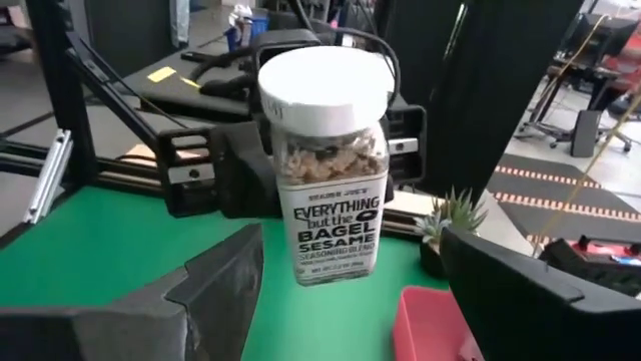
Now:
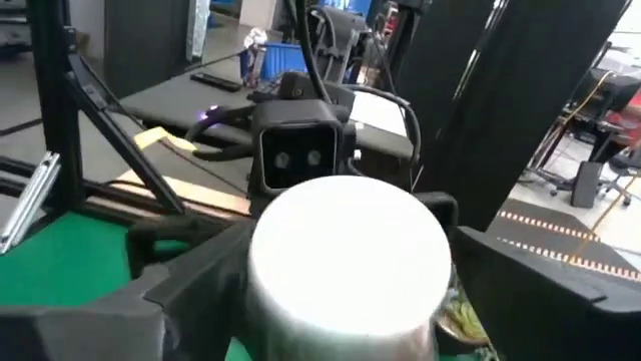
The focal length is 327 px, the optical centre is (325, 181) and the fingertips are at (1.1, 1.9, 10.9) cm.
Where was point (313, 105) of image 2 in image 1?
[300, 32]
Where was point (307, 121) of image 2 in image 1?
[296, 42]
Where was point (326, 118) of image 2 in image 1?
[311, 40]
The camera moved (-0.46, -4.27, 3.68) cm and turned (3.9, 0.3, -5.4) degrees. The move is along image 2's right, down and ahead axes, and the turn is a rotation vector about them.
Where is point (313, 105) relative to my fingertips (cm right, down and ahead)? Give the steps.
Same point in image 1: (300, 32)
Lens distortion: small
With the camera's turn undone = (300, 32) rotated by (-3.9, -0.3, 5.4) degrees = (312, 56)
Parallax in y = 56 - 105 = -49 px
Pixels from centre = 56 - 181 = -125 px
Depth = (focal length × move down - pixels from centre × move ahead) / parallax = (327 × (-4.27) - (-125) × 3.68) / (-49) = (-1396.29 - (-460)) / (-49) = -936.29 / (-49) = 19.1 cm
Right of the camera = (x - centre x) × depth / focal length = (313 - 325) × 19.1 / 327 = -0.7 cm
Down from the camera = (y - centre y) × depth / focal length = (105 - 181) × 19.1 / 327 = -4.4 cm
Offset = (right, down, depth) - fingertips = (-0.7, -4.4, 19.1) - (1.1, 1.9, 10.9) = (-1.8, -6.3, 8.2) cm
Between the fingers? no
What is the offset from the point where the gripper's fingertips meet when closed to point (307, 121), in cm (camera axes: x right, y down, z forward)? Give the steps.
Same point in image 1: (296, 42)
Lens distortion: small
With the camera's turn undone = (296, 42) rotated by (-3.9, -0.3, 5.4) degrees = (307, 65)
Parallax in y = 65 - 121 = -56 px
Pixels from centre = 65 - 181 = -116 px
Depth = (focal length × move down - pixels from centre × move ahead) / parallax = (327 × (-4.27) - (-116) × 3.68) / (-56) = (-1396.29 - (-426.88)) / (-56) = -969.41 / (-56) = 17.3 cm
Right of the camera = (x - centre x) × depth / focal length = (307 - 325) × 17.3 / 327 = -1.0 cm
Down from the camera = (y - centre y) × depth / focal length = (121 - 181) × 17.3 / 327 = -3.2 cm
Offset = (right, down, depth) - fingertips = (-1.0, -3.2, 17.3) - (1.1, 1.9, 10.9) = (-2.1, -5.1, 6.4) cm
Between the fingers? no
